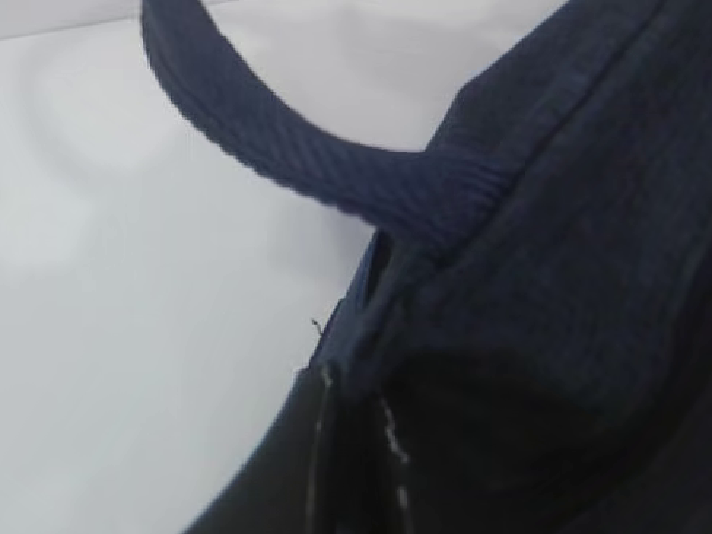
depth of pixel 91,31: 39.5 cm
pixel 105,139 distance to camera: 35.3 cm
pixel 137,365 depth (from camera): 28.8 cm
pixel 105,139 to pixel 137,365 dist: 12.7 cm
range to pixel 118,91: 37.2 cm
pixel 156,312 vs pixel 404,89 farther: pixel 404,89
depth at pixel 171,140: 35.5 cm
